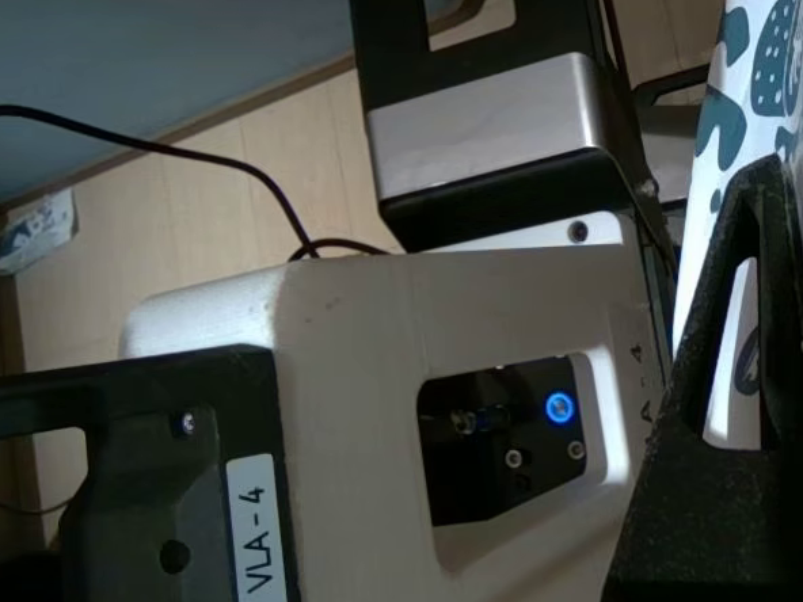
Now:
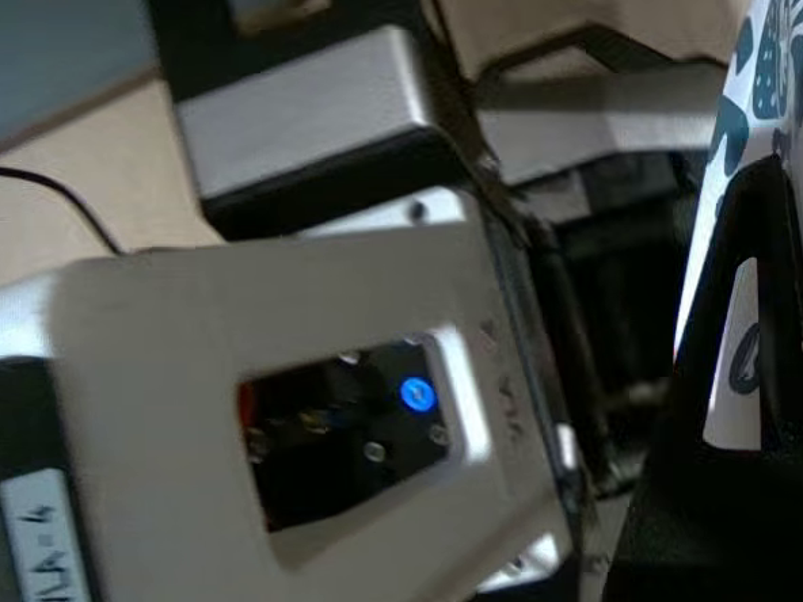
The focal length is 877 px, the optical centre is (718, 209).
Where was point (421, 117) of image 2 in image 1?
[592, 140]
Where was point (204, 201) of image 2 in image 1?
[382, 201]
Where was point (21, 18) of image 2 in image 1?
[230, 13]
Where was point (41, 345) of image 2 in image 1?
[267, 336]
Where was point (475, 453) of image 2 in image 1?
[614, 474]
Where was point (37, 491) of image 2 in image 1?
[254, 473]
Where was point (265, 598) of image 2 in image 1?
[427, 597]
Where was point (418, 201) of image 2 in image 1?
[581, 221]
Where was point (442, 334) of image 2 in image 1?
[595, 354]
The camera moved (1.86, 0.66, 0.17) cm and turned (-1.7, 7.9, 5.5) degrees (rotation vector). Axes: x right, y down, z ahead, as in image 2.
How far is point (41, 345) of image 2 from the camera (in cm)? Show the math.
Same point in image 1: (267, 336)
Lens distortion: too large to triangulate
Depth by eye ≈ 20.8 cm
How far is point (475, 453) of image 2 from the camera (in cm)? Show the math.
Same point in image 1: (614, 474)
Lens distortion: small
Corrected for the turn = (614, 474) rotated by (1.7, -7.9, -5.5) degrees = (516, 467)
Parallax in x = 516 - 475 = 41 px
Pixels from centre = 516 - 718 = -202 px
Depth = (focal length × move right - pixels from centre × move ahead) / parallax = (877 × 1.86 - (-202) × 0.17) / 41 = (1631.22 - (-34.34)) / 41 = 1665.56 / 41 = 40.6 cm
